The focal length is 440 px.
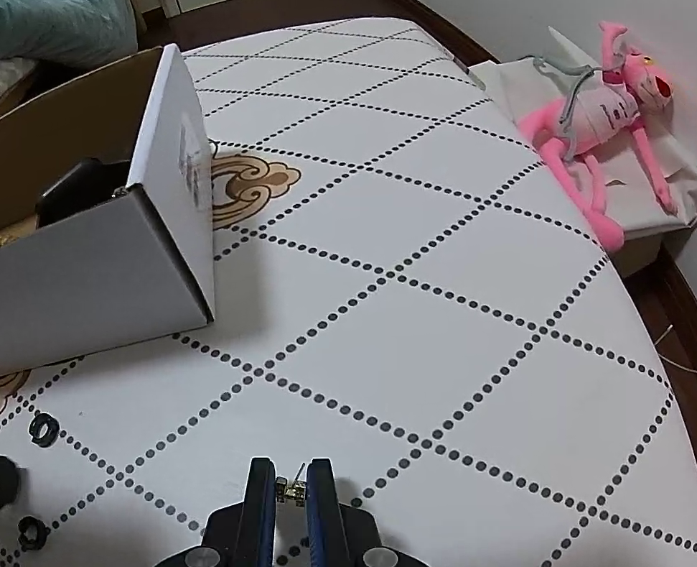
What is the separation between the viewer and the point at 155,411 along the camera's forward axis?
0.146 m

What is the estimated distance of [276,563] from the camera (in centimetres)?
11.3

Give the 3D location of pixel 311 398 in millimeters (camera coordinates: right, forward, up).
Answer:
(-12, 147, -39)

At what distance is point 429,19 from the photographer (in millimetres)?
1359

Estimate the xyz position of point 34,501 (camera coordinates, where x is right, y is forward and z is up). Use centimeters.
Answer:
(-12.0, 12.3, -8.0)

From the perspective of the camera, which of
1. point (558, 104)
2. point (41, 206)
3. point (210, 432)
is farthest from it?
point (558, 104)

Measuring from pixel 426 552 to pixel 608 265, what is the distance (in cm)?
14.3

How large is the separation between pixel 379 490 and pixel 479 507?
0.108 feet

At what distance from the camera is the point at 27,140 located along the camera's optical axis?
18.8 cm

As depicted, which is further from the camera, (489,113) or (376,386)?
(489,113)

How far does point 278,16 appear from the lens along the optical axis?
5.198 ft

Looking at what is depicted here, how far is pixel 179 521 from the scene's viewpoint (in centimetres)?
12.1

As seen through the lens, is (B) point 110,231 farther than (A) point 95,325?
No

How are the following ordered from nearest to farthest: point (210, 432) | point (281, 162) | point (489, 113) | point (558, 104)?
point (210, 432), point (281, 162), point (489, 113), point (558, 104)

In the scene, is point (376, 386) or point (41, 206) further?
point (41, 206)

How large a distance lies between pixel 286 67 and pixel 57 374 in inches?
10.01

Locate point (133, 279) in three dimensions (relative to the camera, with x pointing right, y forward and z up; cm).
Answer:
(-7.1, 13.5, 0.3)

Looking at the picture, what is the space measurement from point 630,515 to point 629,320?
0.257ft

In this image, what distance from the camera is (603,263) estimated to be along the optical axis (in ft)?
0.575

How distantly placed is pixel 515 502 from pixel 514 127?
201 mm

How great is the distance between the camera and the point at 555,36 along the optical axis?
0.678 meters

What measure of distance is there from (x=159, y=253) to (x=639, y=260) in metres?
0.725

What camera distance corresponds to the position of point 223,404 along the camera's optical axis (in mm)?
146
